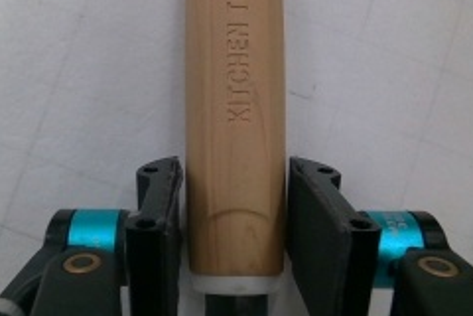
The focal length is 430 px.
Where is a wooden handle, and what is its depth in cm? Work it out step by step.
Location: (235, 105)
Edge pixels: (186, 115), (284, 115)
Size in pixels = 284 - 186 = 98 px
Actual size ~ 2.0 cm
Depth = focal length * actual size / size in pixels = 430 * 2.0 / 98 = 8.8 cm
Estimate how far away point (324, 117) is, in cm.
11.3
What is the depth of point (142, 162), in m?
0.111
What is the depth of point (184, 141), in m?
0.112
